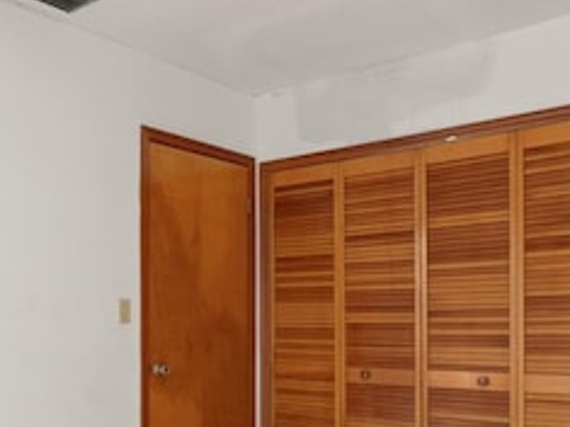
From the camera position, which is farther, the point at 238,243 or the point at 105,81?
the point at 238,243

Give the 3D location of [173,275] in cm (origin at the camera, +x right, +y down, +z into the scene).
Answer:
(-59, 33, 377)

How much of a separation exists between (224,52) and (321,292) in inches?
54.5

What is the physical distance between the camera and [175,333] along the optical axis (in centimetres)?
375

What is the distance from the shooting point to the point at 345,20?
11.5ft

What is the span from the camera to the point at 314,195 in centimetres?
423

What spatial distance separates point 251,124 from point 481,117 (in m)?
1.38

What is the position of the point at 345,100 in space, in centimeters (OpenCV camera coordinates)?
(31, -59, 419)

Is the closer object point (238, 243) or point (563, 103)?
point (563, 103)

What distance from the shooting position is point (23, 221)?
3031 mm

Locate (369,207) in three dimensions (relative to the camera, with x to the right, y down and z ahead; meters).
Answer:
(0.44, -0.01, 4.01)

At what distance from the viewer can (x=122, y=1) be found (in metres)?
3.18

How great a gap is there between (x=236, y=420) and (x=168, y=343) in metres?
0.73

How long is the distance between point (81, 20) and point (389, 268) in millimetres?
1940

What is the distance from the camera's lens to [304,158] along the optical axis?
14.1 feet

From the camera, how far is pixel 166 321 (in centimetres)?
370

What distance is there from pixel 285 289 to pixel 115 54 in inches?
63.2

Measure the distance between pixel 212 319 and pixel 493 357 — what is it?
1.47 m

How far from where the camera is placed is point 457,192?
374 centimetres

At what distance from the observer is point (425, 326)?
374 centimetres
